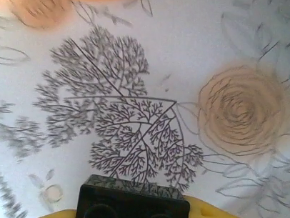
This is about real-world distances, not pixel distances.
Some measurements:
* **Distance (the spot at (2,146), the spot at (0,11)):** 6.6 centimetres
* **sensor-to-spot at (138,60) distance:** 12.8 centimetres
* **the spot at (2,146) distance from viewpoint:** 12.2 centimetres
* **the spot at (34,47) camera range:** 12.8 centimetres
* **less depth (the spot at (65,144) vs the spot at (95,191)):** the spot at (95,191)
